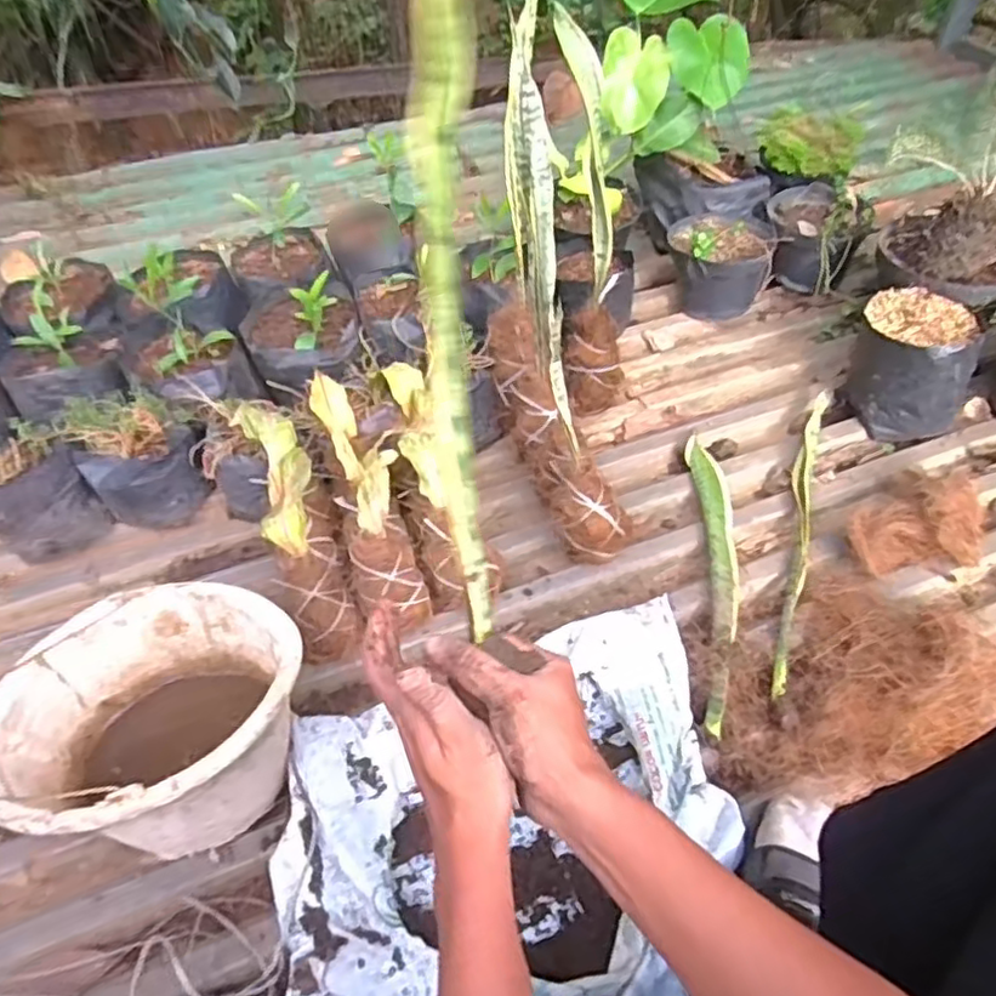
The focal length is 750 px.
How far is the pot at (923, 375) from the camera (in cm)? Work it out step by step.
Endpoints: (914, 287), (914, 442)
Physical size ≈ 21.9 cm
Apparent size = 442 - 287 = 155 px
Depth = focal length · physical size / apparent size = 750 · 21.9 / 155 = 106.0 cm
